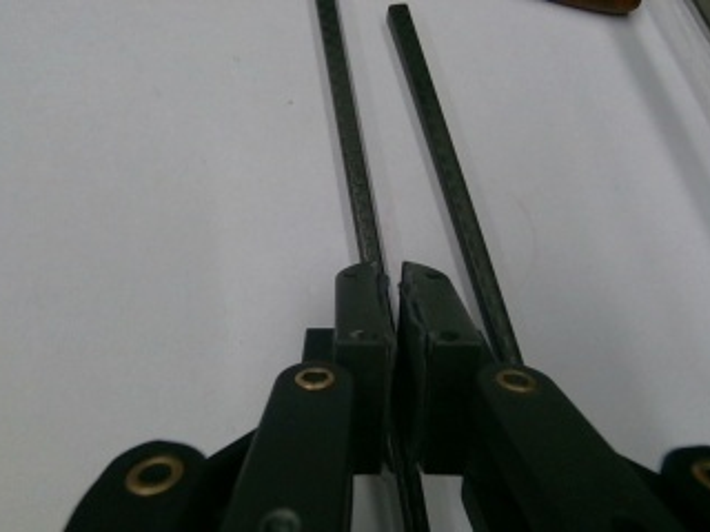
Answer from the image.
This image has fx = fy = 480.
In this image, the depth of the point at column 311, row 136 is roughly 13.0 centimeters.
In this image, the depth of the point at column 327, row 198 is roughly 12.3 centimeters.
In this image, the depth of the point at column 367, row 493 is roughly 8.2 centimeters.
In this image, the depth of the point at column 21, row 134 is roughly 12.2 centimeters.
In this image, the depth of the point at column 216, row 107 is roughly 13.0 centimeters.
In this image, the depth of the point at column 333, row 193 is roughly 12.4 centimeters.
